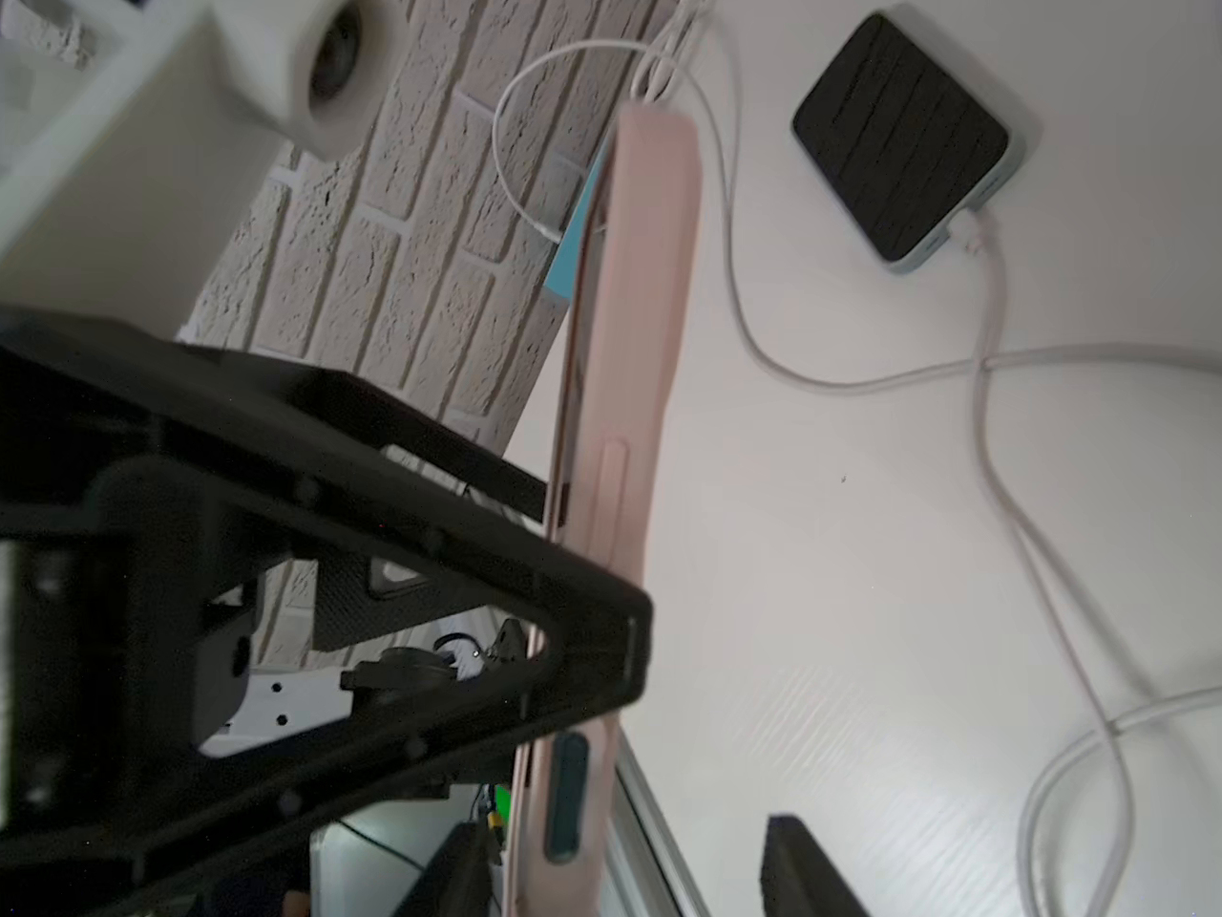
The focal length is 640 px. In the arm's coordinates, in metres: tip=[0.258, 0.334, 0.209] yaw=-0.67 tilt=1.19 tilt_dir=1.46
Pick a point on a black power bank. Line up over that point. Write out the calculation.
Black power bank: pixel (907, 150)
Where the gripper would land: (638, 861)
Offset right in the picture ≈ -0.012 m (measured in the arm's xy plane; from this camera angle, the point appears right of the landing spot)
Offset up in the picture ≈ 0.293 m
Picture right, in the arm's axes = (cos(yaw), sin(yaw)) = (cos(-0.67), sin(-0.67)) = (0.784, -0.621)
Picture up, in the arm's axes = (-sin(yaw), cos(yaw)) = (0.621, 0.784)
Move = offset right · picture right + offset up · picture up = -0.012 · (0.784, -0.621) + 0.293 · (0.621, 0.784) = (0.173, 0.237) m
Goal = tip + move = (0.258, 0.334) + (0.173, 0.237) = (0.431, 0.571) m
Length of the move = √(0.173² + 0.237²) = 0.293 m
Already lined up (within 0.02 m)? 0.293 ≥ 0.02, so no
